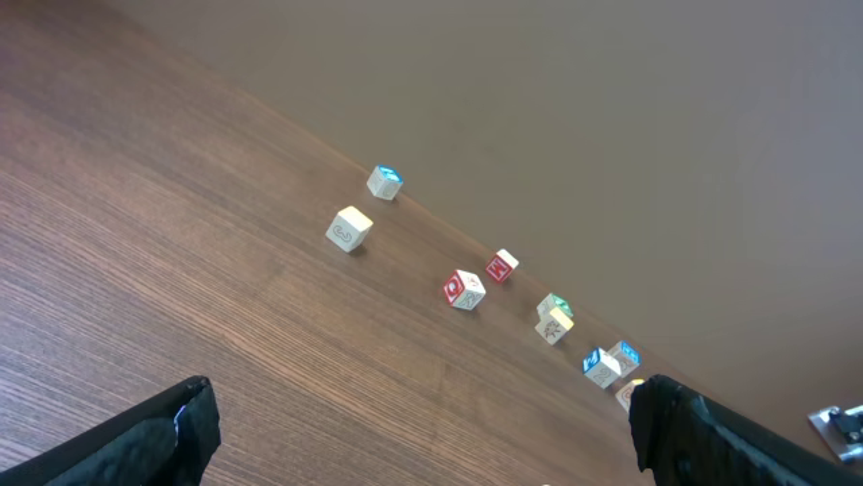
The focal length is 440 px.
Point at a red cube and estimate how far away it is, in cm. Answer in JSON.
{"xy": [463, 289], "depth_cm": 46.0}
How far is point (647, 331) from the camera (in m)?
0.69
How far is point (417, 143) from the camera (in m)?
0.59
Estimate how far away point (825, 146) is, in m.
0.53
